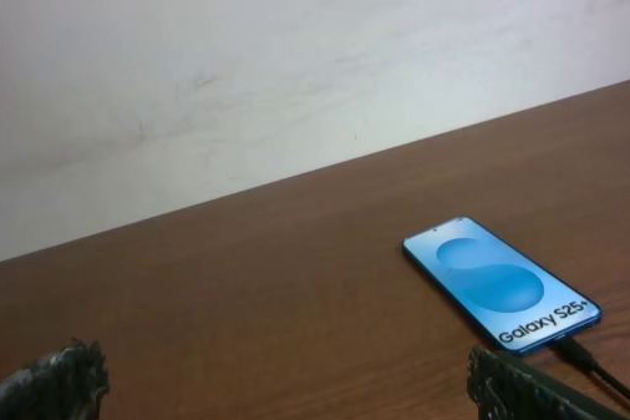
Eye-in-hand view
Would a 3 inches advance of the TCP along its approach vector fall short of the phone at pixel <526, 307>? yep
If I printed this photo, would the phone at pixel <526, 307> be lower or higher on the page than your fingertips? The phone at pixel <526, 307> is higher in the photo.
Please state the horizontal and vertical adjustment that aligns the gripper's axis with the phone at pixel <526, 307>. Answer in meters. Move the gripper 0.169 meters to the right and 0.111 meters down.
